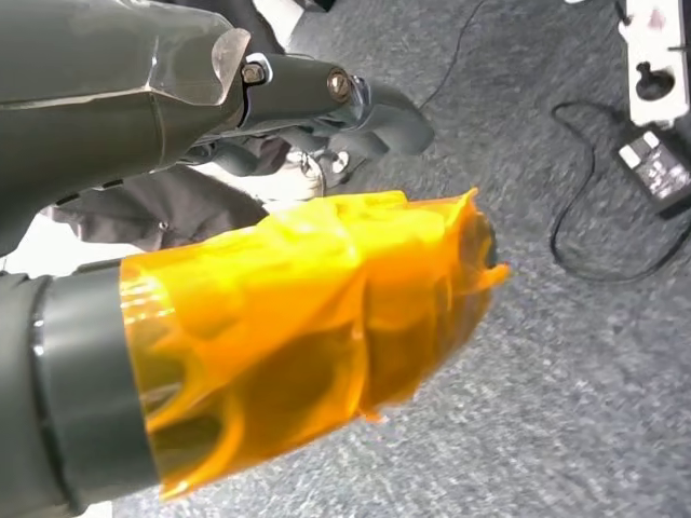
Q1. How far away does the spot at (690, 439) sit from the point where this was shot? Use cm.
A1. 45.8 centimeters

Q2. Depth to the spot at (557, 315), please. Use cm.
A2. 57.8 centimeters

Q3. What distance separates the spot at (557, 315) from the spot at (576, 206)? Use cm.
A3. 13.9 centimeters

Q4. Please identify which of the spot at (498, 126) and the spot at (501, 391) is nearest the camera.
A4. the spot at (501, 391)

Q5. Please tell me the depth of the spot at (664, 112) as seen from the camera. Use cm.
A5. 54.4 centimeters

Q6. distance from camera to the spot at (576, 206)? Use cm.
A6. 60.2 centimeters

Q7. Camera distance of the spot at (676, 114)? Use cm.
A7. 54.2 centimeters

